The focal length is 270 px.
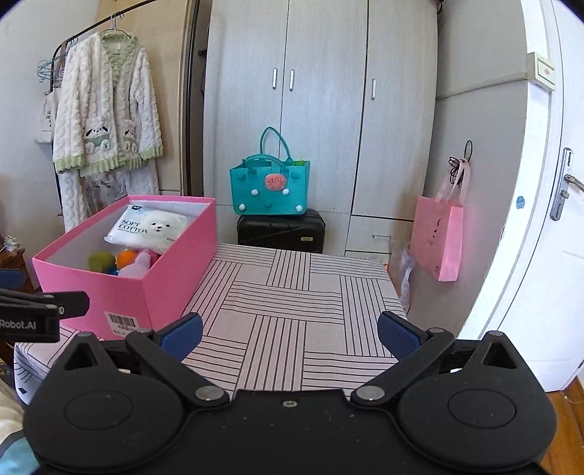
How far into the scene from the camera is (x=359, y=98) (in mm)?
999

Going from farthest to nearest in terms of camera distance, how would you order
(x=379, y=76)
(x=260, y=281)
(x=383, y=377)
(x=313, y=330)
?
(x=379, y=76), (x=260, y=281), (x=313, y=330), (x=383, y=377)

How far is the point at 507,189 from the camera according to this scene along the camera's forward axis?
0.547 metres

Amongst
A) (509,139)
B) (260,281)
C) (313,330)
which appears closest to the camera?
(313,330)

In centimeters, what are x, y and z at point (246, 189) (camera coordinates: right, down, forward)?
(-16.5, -25.0, 102.1)

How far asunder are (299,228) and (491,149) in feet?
2.487

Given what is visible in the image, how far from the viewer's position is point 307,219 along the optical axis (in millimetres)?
1082

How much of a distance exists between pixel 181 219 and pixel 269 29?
99.8 cm

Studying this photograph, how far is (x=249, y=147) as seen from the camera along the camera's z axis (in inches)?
44.13

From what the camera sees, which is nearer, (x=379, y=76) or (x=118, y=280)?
(x=118, y=280)

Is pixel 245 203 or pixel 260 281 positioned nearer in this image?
pixel 260 281

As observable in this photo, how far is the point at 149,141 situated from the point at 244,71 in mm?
533

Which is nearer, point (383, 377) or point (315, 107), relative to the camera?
point (383, 377)

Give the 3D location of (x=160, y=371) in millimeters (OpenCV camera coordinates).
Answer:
(-34, 31, 62)

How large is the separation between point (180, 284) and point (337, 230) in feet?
3.344

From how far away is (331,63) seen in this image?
93.4 centimetres

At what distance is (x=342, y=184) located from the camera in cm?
118.2

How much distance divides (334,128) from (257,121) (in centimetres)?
33.4

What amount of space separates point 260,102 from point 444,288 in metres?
1.053

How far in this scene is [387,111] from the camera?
1.014 m

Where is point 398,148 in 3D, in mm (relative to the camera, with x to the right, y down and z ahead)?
(487, -470, 1087)

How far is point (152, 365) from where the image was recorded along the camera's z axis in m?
0.064

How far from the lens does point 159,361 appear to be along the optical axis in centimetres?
6.7
